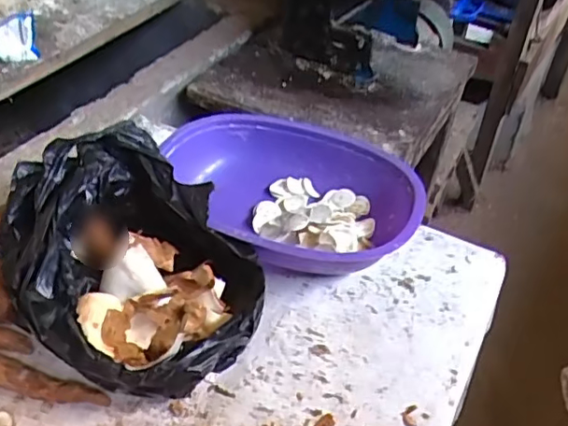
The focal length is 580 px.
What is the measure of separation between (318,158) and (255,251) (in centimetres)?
19.9

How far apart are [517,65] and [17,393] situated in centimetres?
124.4

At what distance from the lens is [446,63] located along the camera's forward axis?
101.4 cm

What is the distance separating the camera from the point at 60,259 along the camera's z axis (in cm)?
56.0

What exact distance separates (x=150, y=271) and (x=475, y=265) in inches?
14.16

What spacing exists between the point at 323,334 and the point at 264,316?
6.2cm

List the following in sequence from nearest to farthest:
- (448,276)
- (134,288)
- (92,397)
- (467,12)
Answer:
(92,397), (134,288), (448,276), (467,12)

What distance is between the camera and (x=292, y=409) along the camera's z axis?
520 millimetres

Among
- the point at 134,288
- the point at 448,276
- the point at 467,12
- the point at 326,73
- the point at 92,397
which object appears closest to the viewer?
the point at 92,397

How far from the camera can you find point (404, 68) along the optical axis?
38.28 inches

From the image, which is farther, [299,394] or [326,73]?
[326,73]

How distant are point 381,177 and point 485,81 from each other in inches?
33.53

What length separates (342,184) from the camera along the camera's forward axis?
0.72 meters

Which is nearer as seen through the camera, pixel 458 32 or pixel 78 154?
pixel 78 154

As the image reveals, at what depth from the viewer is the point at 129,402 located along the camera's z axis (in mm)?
512

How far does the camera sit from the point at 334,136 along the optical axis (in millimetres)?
723

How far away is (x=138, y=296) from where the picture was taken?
1.778 ft

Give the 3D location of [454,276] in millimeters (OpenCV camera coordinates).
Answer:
(187, 70, 651)

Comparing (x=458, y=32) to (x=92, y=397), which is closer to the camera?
(x=92, y=397)

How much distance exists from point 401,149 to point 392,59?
0.868 ft

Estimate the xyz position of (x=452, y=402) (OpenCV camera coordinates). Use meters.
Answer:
(0.153, 0.172, 0.539)

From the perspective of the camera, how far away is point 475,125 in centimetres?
143.2

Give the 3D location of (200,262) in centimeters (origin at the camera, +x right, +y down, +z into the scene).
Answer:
(-8.8, 5.2, 61.0)
